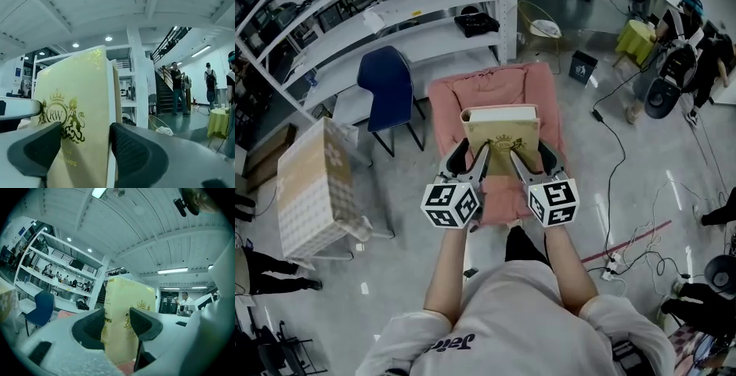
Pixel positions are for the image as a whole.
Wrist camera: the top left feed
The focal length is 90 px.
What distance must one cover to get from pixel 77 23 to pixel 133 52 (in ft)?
4.97

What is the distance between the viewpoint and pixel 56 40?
6.085ft

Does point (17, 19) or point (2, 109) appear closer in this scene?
point (2, 109)

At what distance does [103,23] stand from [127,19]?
555mm

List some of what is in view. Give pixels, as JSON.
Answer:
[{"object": "book", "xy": [73, 122]}]

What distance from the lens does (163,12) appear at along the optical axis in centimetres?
165.6

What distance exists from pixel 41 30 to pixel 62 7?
105.8 cm

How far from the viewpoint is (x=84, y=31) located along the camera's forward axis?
5.921 feet

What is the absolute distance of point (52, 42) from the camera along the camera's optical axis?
73.84 inches

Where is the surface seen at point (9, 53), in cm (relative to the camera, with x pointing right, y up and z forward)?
(-411.3, 146.4, 181.1)

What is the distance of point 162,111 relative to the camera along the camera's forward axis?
3638 millimetres

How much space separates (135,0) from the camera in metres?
1.32

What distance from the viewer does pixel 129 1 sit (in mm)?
1324

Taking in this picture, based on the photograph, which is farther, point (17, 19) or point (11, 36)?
point (11, 36)

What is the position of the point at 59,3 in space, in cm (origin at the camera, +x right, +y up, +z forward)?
(-94.0, 165.4, 100.7)

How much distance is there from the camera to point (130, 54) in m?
1.59

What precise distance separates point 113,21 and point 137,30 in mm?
580

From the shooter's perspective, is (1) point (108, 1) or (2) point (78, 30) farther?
(2) point (78, 30)
